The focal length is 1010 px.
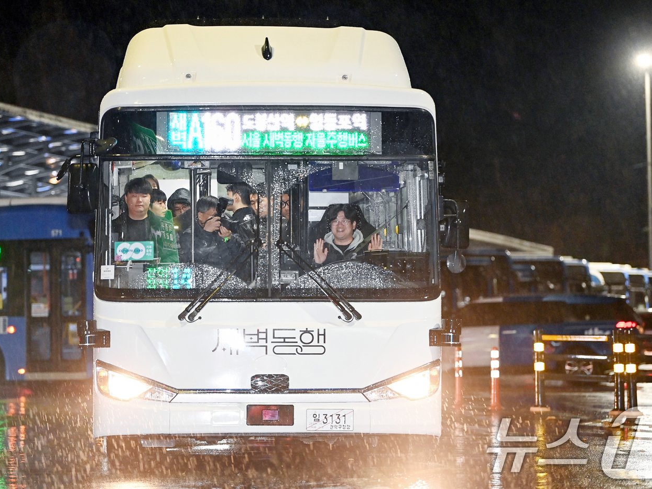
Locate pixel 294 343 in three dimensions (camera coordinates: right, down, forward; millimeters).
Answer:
(-239, 755, 7762)

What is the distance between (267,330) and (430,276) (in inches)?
52.7

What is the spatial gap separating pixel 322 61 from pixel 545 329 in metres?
12.5

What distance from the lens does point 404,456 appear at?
9686mm

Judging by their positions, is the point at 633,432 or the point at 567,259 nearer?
the point at 633,432

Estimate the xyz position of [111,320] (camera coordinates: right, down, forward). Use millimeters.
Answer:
(-1649, 585, 7813)

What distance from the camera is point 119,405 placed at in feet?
25.3

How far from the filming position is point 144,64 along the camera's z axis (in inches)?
336

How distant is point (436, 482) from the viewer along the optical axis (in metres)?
8.20

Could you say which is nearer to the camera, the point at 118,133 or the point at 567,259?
the point at 118,133

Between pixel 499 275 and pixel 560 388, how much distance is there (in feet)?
53.4

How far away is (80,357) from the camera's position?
57.4 feet

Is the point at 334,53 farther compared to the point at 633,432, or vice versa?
the point at 633,432

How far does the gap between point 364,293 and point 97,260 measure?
2.10 meters

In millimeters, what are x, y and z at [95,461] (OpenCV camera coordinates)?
(-2171, 2045, 9560)

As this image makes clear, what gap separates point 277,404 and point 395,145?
2220 millimetres

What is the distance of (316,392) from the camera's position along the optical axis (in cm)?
772

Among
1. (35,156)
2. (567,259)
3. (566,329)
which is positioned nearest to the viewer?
(566,329)

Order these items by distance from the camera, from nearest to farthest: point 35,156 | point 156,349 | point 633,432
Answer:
point 156,349, point 633,432, point 35,156

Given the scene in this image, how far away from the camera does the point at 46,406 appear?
48.4 feet

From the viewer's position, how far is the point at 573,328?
19644mm

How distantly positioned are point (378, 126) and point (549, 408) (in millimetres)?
7271

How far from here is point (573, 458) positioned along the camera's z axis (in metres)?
9.62
